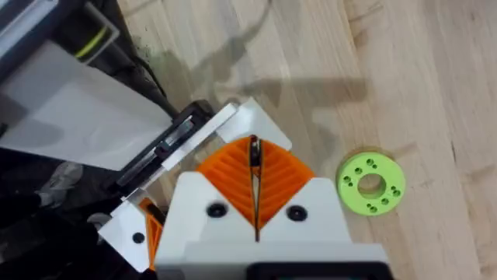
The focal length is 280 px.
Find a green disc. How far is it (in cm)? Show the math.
Location: (371, 202)
Endpoints: (370, 152), (370, 215)
Span in the image = 215 - 152 = 63 px
True span ≈ 9.0 cm
Depth = focal length * true span / span in the image = 280 * 9.0 / 63 = 40.0 cm
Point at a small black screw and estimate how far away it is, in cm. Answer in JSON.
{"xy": [296, 211], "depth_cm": 12.3}
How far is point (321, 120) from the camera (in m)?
0.395
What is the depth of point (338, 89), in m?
0.385
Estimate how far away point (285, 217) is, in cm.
11.8
